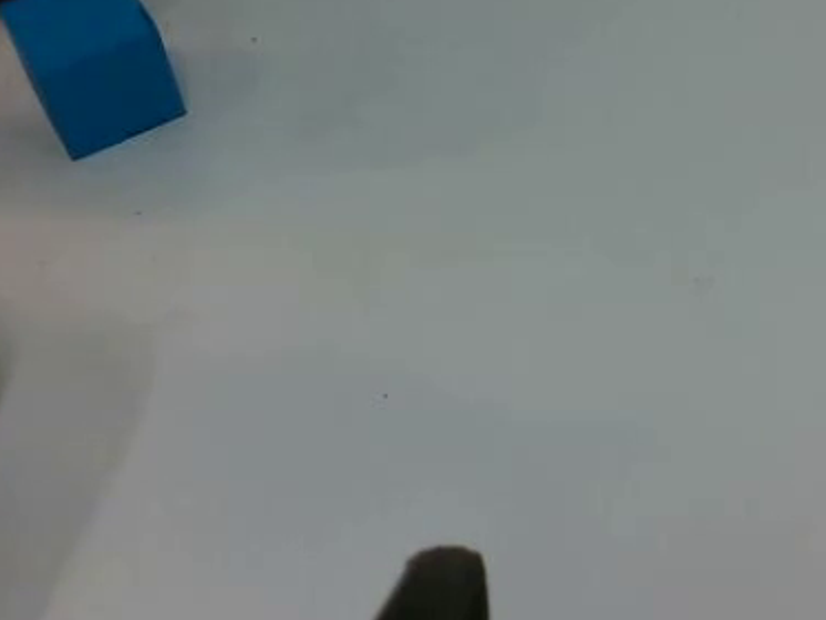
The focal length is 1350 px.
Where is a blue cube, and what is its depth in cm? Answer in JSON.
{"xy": [87, 38], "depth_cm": 52.4}
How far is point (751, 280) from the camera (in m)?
0.492
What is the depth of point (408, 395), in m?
0.466
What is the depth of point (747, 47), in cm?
57.4
